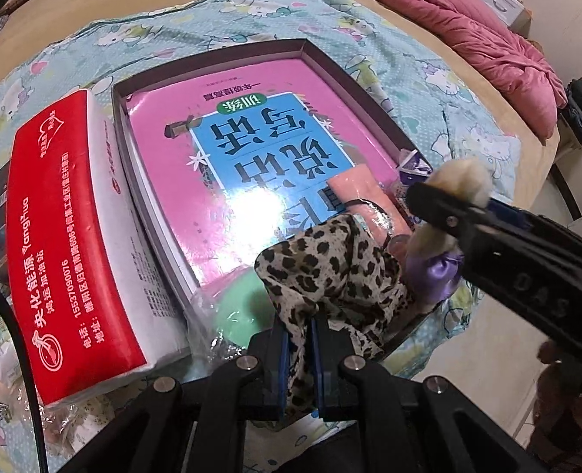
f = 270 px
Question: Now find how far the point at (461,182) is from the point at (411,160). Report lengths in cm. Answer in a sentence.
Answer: A straight line from the point at (411,160) to the point at (461,182) would be 9.7 centimetres long.

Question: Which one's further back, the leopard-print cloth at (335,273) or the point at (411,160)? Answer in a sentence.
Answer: Of the pair the leopard-print cloth at (335,273) and the point at (411,160), the one farther out is the point at (411,160).

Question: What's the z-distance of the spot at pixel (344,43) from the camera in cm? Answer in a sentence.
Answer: Along the camera's viewing axis, the spot at pixel (344,43) is 30.2 centimetres out.

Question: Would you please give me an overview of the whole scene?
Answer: An open box with a pink and blue printed interior sits on a table covered with a light, floral-patterned cloth, and it holds a leopard-print cloth and several other items. A red and white box with Chinese writing stands to its left, while black gripper parts extend into view from the bottom and right. Some pink fabric is visible in the upper right corner.

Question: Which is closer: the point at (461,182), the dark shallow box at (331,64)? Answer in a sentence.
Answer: Between the point at (461,182) and the dark shallow box at (331,64), the lens is nearest to the point at (461,182).

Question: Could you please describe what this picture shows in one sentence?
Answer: A black gripper reaches over an open, dark-rimmed box holding a leopard-print cloth and other items, next to a red and white box on a patterned tablecloth.

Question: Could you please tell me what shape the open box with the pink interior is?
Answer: It is rectangular with rounded corners.

